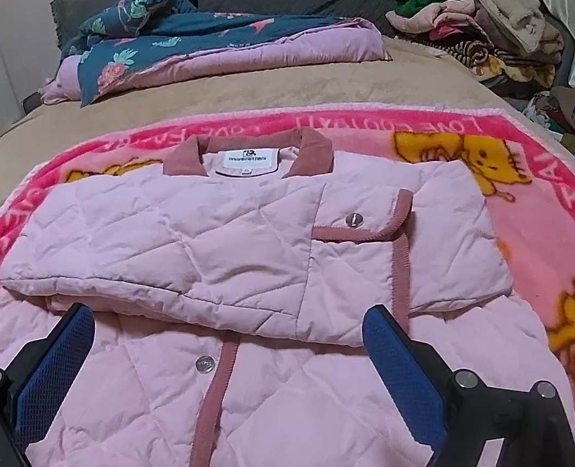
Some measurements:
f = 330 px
how much farther the floral duvet at (210, 45) is than the tan bedspread at (421, 77): 0.20 m
depth reading for the pale pink quilted jacket at (231, 272): 0.24 m
depth to point (457, 2): 1.15 m
the pale pink quilted jacket at (231, 272) → the floral duvet at (210, 45) length: 1.14 m
distant one of point (260, 160), point (75, 435): Point (260, 160)
measured depth of point (154, 370): 0.22 m
